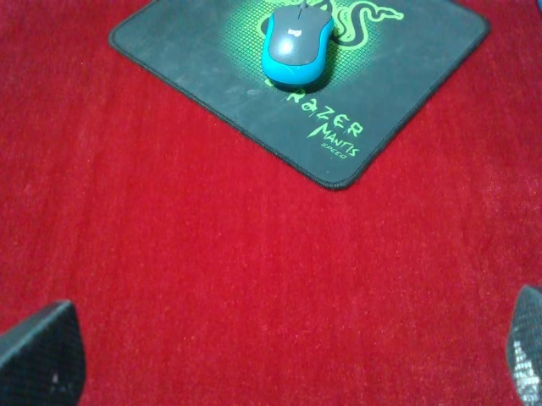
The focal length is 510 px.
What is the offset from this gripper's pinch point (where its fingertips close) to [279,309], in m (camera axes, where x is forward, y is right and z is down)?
(0.228, -0.001, 0.041)

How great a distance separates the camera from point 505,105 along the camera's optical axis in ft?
1.436

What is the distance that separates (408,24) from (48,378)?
46.9 centimetres

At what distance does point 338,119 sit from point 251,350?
202 mm

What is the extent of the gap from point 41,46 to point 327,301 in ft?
1.158

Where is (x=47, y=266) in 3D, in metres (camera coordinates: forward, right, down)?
(0.369, -0.163, 0.043)

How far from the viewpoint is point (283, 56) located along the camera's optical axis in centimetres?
42.5

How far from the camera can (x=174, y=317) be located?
34.9 centimetres

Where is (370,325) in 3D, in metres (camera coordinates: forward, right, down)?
(0.346, 0.063, 0.080)

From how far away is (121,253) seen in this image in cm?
37.3

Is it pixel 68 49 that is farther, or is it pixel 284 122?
pixel 68 49

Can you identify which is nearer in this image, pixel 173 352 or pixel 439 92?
pixel 173 352

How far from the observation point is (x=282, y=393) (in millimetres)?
325

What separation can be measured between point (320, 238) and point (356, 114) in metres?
0.120

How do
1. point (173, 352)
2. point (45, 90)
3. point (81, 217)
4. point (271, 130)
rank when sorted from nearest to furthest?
1. point (173, 352)
2. point (81, 217)
3. point (271, 130)
4. point (45, 90)

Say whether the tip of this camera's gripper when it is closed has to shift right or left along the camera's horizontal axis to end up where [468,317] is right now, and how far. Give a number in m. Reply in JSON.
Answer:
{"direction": "right", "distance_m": 0.039}

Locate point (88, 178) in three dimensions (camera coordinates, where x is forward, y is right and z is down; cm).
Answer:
(40.5, -14.7, -2.1)

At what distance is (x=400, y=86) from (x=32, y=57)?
33.2 cm

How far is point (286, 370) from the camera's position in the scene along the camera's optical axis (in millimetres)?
332

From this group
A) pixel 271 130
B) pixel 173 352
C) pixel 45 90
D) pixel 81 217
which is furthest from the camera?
pixel 45 90

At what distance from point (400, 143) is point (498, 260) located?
118 millimetres

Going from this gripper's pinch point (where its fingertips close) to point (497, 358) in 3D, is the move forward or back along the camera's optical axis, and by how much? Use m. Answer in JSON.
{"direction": "back", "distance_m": 0.022}

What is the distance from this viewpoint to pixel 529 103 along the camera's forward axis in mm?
438

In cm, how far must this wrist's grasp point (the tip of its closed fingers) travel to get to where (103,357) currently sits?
4.4

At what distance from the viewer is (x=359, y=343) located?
1.115 ft

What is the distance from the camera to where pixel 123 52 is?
0.470 meters

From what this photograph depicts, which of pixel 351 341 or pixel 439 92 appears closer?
pixel 351 341
